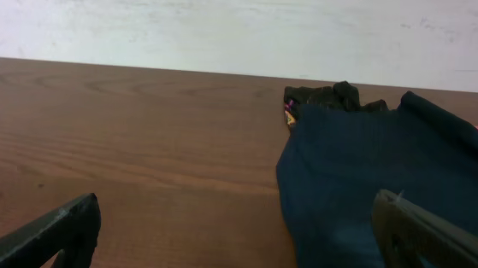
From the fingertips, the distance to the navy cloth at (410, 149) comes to 37.4 cm.
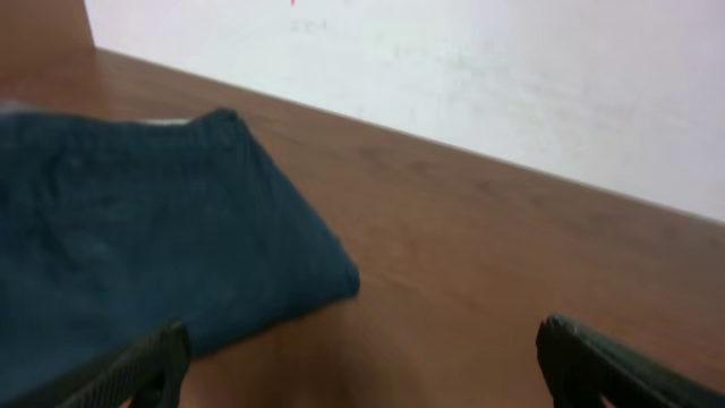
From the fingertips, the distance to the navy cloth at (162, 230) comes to 28.9 cm.
